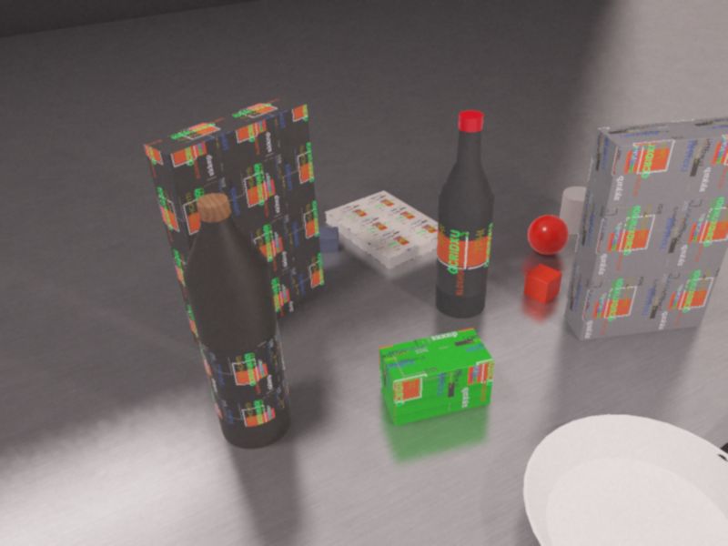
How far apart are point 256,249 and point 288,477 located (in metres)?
0.267

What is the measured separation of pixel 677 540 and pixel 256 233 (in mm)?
604

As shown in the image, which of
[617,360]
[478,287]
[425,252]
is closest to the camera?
[617,360]

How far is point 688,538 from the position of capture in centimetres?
61.9

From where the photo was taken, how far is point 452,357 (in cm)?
75.0

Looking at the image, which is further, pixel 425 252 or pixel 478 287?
pixel 425 252

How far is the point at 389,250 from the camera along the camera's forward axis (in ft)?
3.442

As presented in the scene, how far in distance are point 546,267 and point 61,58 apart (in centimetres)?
203.7

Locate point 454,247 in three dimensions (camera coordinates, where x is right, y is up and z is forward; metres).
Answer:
(0.126, 0.036, 0.859)

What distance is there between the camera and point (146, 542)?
0.644 m

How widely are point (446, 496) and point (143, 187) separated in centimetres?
97.5

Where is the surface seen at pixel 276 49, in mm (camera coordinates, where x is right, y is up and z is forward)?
(-316, 803, 2226)

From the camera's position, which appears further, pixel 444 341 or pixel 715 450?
pixel 444 341

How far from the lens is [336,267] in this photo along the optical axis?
1.052 m

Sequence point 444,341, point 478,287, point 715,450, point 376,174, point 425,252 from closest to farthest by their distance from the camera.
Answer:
point 715,450, point 444,341, point 478,287, point 425,252, point 376,174

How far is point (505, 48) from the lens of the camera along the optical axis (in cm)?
211.3

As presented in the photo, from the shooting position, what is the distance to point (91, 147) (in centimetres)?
153.6

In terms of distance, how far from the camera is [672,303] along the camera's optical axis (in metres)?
0.857

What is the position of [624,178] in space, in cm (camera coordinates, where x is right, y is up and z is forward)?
(30.9, 11.2, 73.4)

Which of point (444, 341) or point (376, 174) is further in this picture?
point (376, 174)

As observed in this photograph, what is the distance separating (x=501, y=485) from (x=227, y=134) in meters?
0.517

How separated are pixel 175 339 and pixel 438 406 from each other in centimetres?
40.5

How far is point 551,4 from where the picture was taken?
8.688 feet
